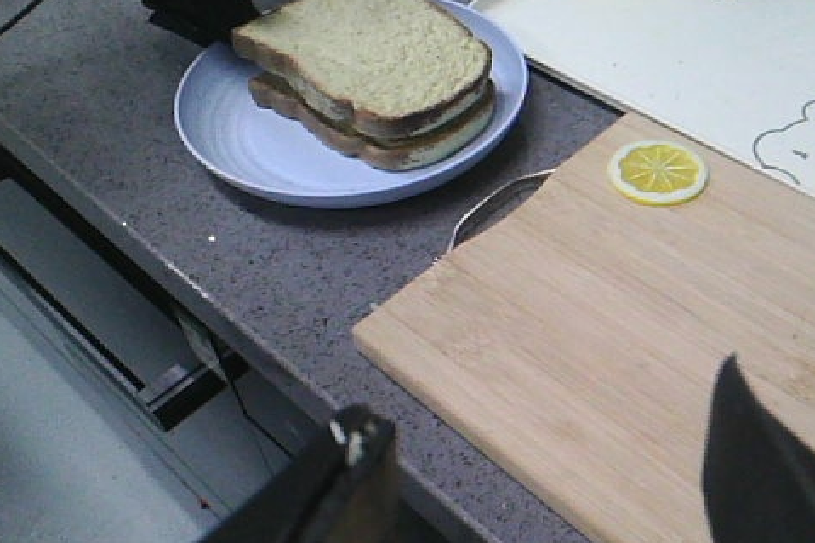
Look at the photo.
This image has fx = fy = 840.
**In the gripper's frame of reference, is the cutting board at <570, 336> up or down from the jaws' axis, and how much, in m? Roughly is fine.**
Down 0.12 m.

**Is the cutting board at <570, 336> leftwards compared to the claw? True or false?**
False.

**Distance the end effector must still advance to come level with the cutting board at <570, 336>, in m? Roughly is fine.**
Around 0.27 m.

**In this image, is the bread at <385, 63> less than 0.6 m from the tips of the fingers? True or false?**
True.

